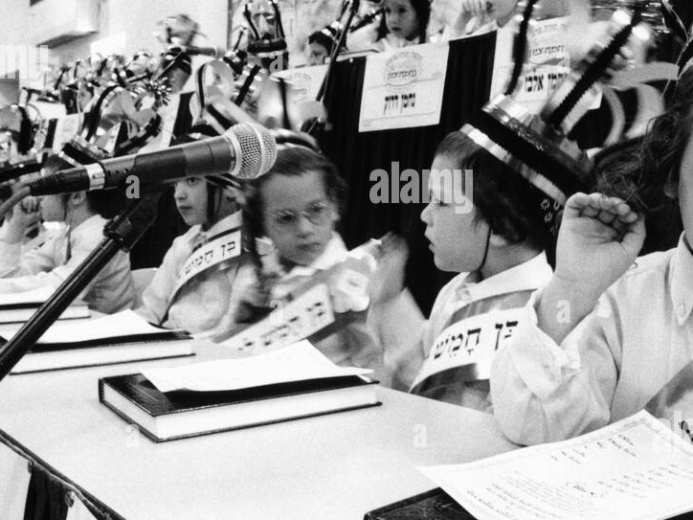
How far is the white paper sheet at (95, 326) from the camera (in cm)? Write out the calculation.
Endpoints: (36, 341), (168, 330)
Actual size ~ 25.9 cm
Apparent size = sqrt((168 - 36)**2 + (341 - 330)**2) = 132 px
Focal length ~ 750 px
Distance = focal length * actual size / apparent size = 750 * 25.9 / 132 = 147.2 cm
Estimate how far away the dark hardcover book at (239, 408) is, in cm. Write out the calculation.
Endpoints: (99, 401), (381, 403)
Actual size ~ 35.4 cm
Apparent size = sqrt((381 - 99)**2 + (403 - 401)**2) = 282 px
Distance = focal length * actual size / apparent size = 750 * 35.4 / 282 = 94.1 cm
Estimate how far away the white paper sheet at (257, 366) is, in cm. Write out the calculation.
Endpoints: (155, 388), (369, 370)
Actual size ~ 30.0 cm
Apparent size = sqrt((369 - 155)**2 + (388 - 370)**2) = 215 px
Distance = focal length * actual size / apparent size = 750 * 30.0 / 215 = 104.7 cm
